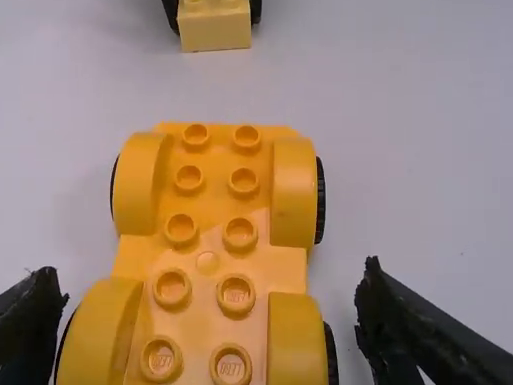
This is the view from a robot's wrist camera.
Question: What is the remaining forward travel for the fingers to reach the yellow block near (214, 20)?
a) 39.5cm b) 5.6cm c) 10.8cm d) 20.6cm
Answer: c

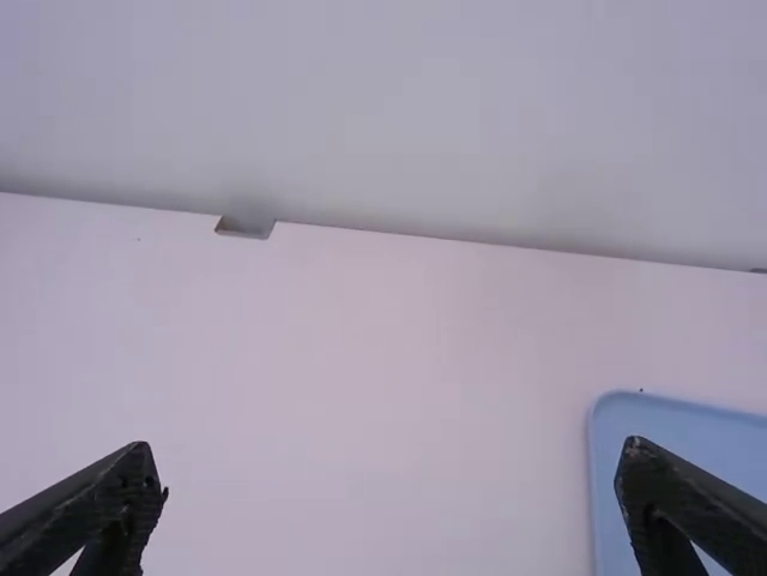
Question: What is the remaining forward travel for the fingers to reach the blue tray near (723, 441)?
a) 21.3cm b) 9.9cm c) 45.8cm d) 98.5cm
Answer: a

